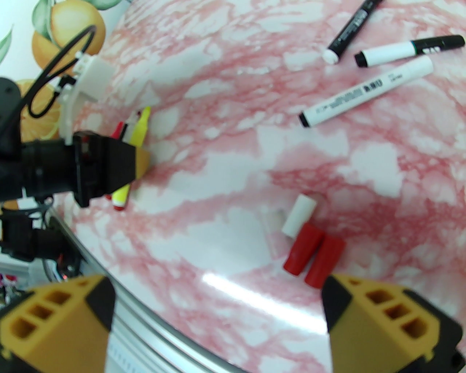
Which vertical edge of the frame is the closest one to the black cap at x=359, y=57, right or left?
right

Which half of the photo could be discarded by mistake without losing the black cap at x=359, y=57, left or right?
left

